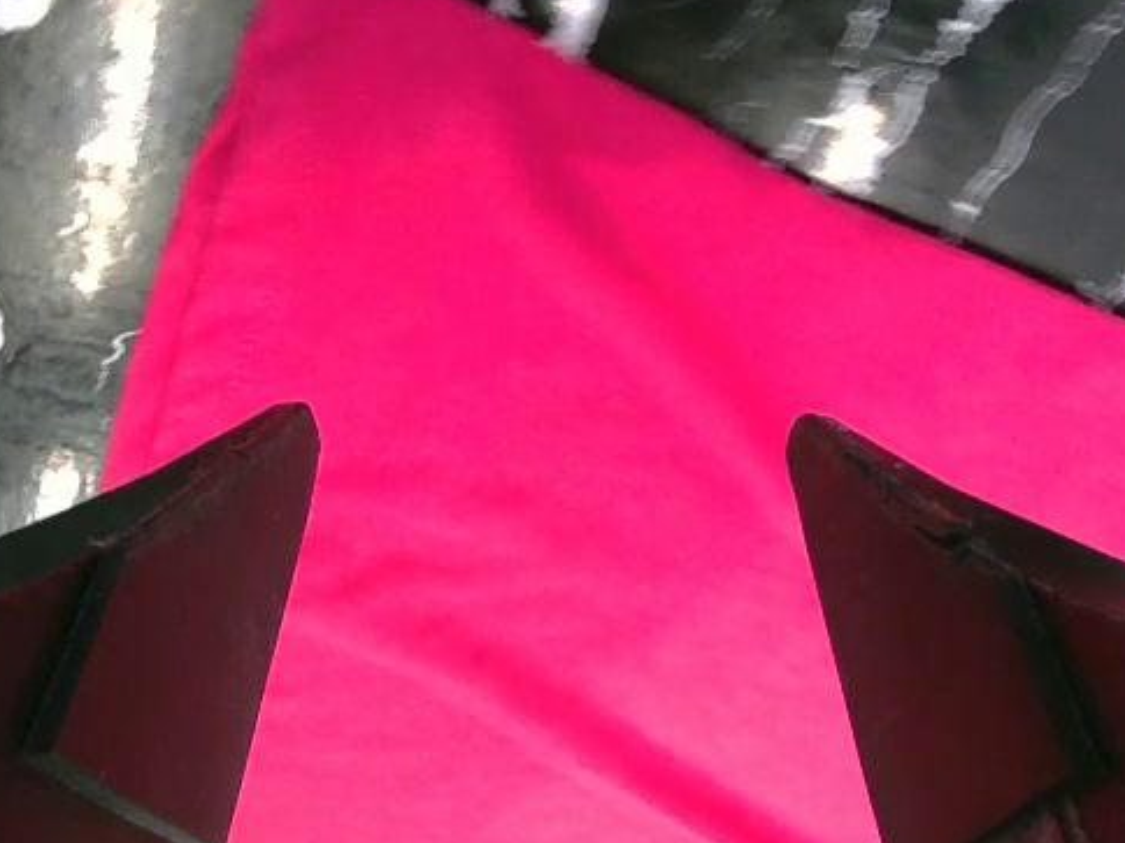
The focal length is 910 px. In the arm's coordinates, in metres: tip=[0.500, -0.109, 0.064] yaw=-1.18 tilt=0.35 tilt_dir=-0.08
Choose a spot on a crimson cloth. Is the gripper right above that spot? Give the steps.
Crimson cloth: pixel (554, 316)
Where the gripper would land: (521, 293)
Gap right in the picture ≈ 0.006 m
Gap up in the picture ≈ -0.007 m
Picture right, in the arm's axes = (cos(yaw), sin(yaw)) = (cos(-1.18), sin(-1.18)) = (0.381, -0.925)
Picture up, in the arm's axes = (-sin(yaw), cos(yaw)) = (0.925, 0.381)
Move = gap right × picture right + gap up × picture up = 0.006 × (0.381, -0.925) + (-0.007) × (0.925, 0.381) = (-0.004, -0.008) m
Goal = tip + move = (0.500, -0.109) + (-0.004, -0.008) = (0.496, -0.117) m
Distance to move = √((-0.004)² + (-0.008)²) = 0.009 m
Lined up (within 0.02 m)? 0.009 < 0.02, so yes
